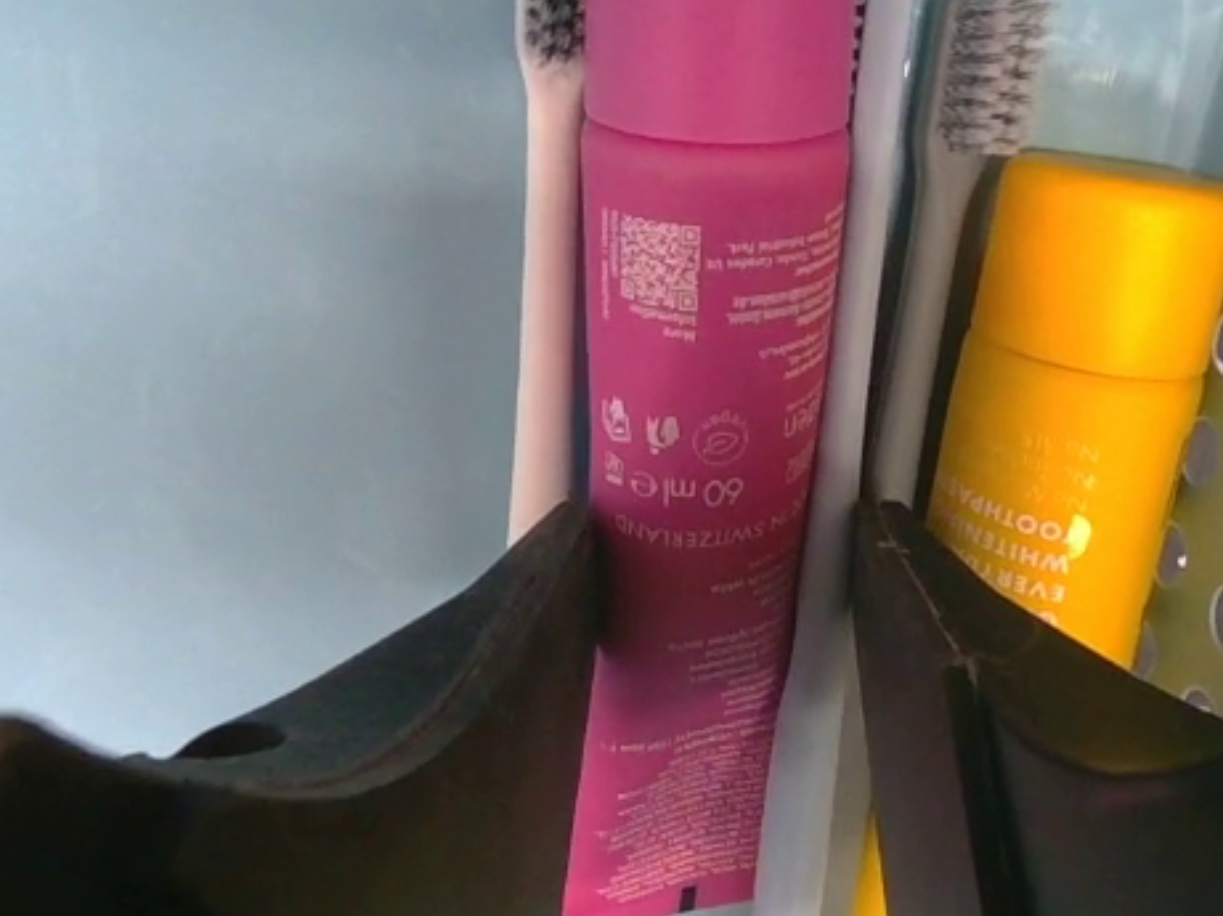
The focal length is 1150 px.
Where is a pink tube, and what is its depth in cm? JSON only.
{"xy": [712, 189], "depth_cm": 11.5}
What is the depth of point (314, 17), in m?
0.14
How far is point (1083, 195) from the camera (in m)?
0.13
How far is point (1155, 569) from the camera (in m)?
0.14
